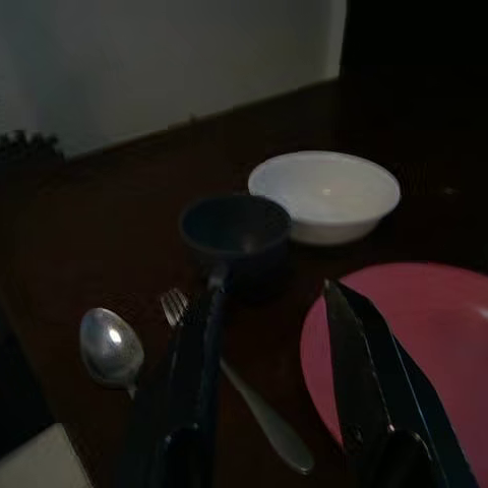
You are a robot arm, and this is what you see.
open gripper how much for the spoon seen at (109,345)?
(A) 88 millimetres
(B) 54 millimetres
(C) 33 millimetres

(B)

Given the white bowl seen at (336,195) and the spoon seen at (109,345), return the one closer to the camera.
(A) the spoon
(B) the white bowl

(A)

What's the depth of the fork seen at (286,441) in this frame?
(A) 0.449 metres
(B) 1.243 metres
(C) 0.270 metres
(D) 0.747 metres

(C)

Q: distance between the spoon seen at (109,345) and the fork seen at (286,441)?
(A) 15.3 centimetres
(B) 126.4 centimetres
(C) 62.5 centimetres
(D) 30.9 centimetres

(A)

